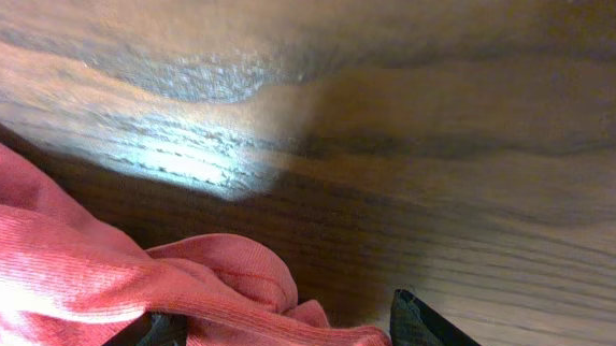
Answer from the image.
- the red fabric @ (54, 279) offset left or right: 5.7 centimeters left
